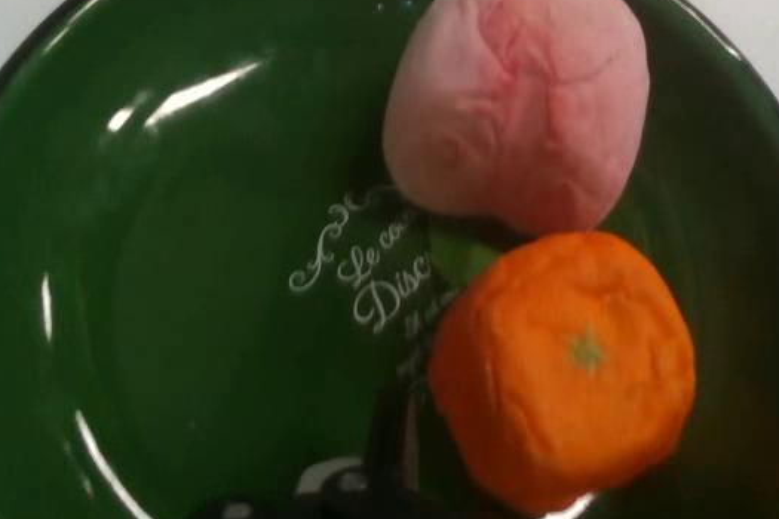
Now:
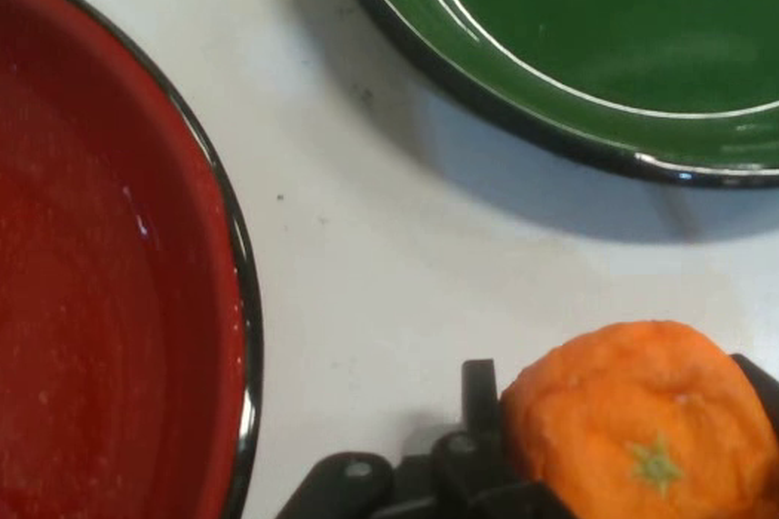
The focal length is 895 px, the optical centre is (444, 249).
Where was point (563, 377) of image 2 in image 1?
moved
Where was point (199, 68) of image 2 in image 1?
out of view
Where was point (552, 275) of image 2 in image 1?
out of view
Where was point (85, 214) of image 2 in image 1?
out of view
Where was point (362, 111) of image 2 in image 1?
out of view
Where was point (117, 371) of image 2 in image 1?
out of view
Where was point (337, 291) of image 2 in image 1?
out of view
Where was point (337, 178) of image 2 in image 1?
out of view
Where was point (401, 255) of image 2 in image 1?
out of view
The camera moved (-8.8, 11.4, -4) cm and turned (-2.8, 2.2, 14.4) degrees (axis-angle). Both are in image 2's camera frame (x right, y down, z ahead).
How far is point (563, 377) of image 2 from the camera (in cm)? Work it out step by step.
Same point in image 1: it moved, so can't triangulate
Estimated depth ~ 15.9 cm
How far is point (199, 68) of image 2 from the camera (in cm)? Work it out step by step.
Same point in image 1: out of view, so can't triangulate
Estimated depth ~ 25.5 cm
